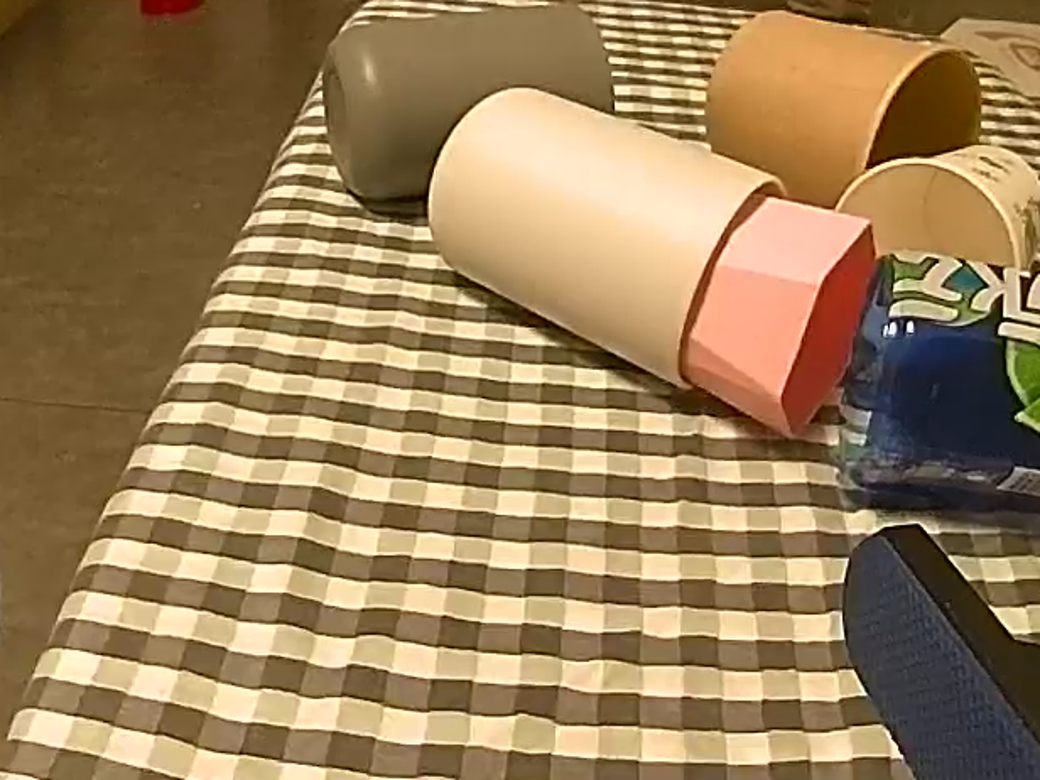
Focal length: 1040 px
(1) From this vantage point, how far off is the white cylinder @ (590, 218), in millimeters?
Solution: ~300 millimeters
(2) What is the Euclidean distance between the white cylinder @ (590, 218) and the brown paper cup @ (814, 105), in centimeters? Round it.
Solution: ~12 centimeters
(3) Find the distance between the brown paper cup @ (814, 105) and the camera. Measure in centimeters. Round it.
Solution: ~36 centimeters
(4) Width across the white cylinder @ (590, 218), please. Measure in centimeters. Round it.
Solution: ~7 centimeters
